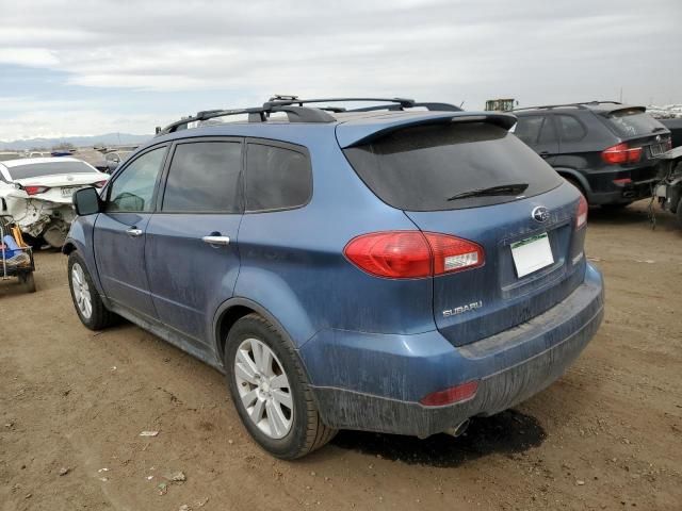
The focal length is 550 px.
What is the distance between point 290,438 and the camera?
9.02ft

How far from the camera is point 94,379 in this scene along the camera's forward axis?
4.05m

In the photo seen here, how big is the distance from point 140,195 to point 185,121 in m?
0.63

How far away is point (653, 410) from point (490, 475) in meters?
1.19

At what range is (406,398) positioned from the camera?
224cm

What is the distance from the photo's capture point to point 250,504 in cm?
260

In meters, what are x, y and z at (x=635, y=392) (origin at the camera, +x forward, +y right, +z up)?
(3.38, 1.82, -0.85)

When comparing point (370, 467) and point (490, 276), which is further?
point (370, 467)

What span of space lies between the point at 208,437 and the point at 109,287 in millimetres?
1859

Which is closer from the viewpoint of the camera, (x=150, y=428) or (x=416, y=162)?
(x=416, y=162)

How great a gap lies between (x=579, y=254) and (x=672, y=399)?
110 centimetres

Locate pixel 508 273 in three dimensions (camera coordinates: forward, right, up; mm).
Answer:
(2465, 758, -79)

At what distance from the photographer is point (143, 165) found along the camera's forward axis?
158 inches

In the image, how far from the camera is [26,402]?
375 centimetres

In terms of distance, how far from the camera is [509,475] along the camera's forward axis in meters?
2.68

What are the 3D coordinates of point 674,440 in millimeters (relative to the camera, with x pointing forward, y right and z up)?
(2883, 1760, -977)

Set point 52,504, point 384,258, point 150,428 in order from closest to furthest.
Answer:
1. point 384,258
2. point 52,504
3. point 150,428

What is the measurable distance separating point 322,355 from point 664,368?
2576 millimetres

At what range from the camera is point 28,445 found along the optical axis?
3209 mm

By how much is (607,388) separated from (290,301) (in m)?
2.21

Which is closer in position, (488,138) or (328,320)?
(328,320)

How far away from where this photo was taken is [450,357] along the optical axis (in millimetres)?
2217

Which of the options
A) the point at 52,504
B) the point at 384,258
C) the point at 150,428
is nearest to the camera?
the point at 384,258
